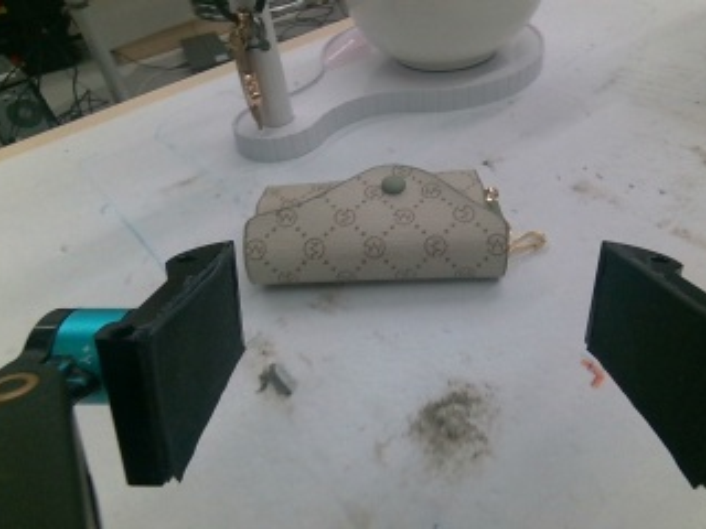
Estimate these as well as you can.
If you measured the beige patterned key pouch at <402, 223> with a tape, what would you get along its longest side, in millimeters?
approx. 106 mm

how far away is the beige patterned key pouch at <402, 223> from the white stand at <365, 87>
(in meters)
approx. 0.168 m

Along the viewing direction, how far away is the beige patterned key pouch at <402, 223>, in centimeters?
approx. 19.6 cm

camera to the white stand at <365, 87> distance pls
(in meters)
approx. 0.326 m

